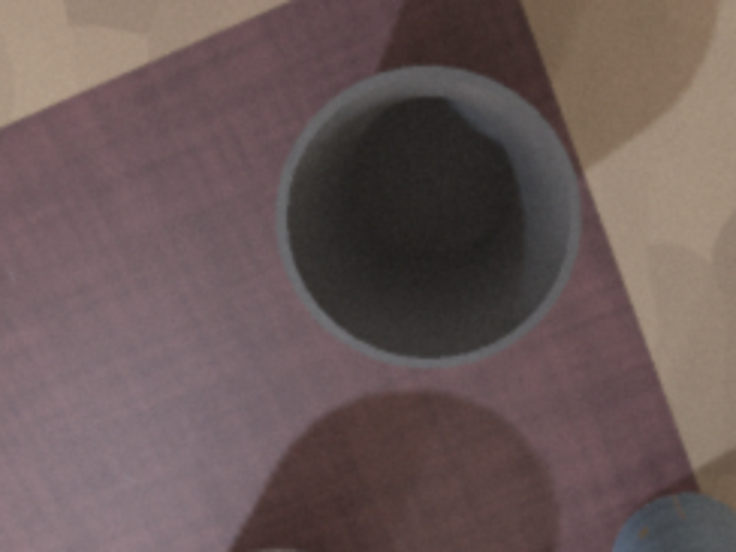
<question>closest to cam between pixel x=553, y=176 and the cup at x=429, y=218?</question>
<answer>Pixel x=553, y=176.</answer>
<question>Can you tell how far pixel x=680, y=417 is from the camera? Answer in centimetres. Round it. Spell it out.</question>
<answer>Forty-two centimetres.</answer>
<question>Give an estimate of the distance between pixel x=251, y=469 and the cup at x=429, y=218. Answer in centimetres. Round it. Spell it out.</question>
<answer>Twelve centimetres.</answer>
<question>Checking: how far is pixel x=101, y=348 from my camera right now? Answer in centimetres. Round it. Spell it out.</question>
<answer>Forty-three centimetres.</answer>
